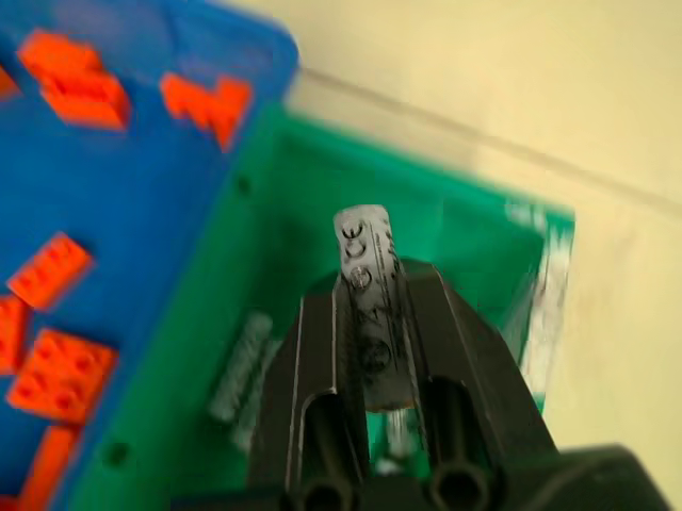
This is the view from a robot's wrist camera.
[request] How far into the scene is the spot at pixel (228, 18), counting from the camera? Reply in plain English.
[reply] Looking through the camera, the spot at pixel (228, 18) is about 18.1 cm away.
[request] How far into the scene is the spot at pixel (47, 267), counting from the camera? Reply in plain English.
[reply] Looking through the camera, the spot at pixel (47, 267) is about 18.2 cm away.
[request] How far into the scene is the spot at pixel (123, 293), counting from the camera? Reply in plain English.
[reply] Looking through the camera, the spot at pixel (123, 293) is about 19.0 cm away.
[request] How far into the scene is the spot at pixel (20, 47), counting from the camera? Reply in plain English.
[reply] Looking through the camera, the spot at pixel (20, 47) is about 20.6 cm away.
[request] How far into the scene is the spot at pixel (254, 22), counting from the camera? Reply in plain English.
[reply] Looking through the camera, the spot at pixel (254, 22) is about 18.2 cm away.
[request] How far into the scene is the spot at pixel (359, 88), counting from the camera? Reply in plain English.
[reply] Looking through the camera, the spot at pixel (359, 88) is about 25.2 cm away.
